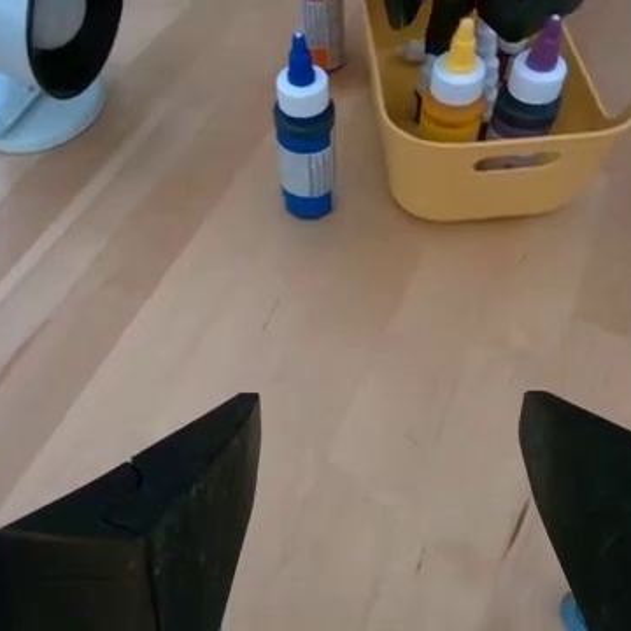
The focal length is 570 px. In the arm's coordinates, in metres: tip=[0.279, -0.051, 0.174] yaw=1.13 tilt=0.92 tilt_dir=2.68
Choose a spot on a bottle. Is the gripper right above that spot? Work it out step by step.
Bottle: at (305, 106)
Where the gripper would land: (337, 574)
Error right in the picture ≈ -0.018 m
Error up in the picture ≈ 0.210 m
Picture right, in the arm's axes = (cos(yaw), sin(yaw)) = (cos(1.13), sin(1.13)) = (0.427, 0.904)
Picture up, in the arm's axes = (-sin(yaw), cos(yaw)) = (-0.904, 0.427)
Move = error right × picture right + error up × picture up = -0.018 × (0.427, 0.904) + 0.210 × (-0.904, 0.427) = (-0.198, 0.073) m
New position = tip + move = (0.279, -0.051) + (-0.198, 0.073) = (0.081, 0.022) m
Distance to move = √((-0.198)² + 0.073²) = 0.211 m
Lined up (within 0.02 m)? 0.211 ≥ 0.02, so no
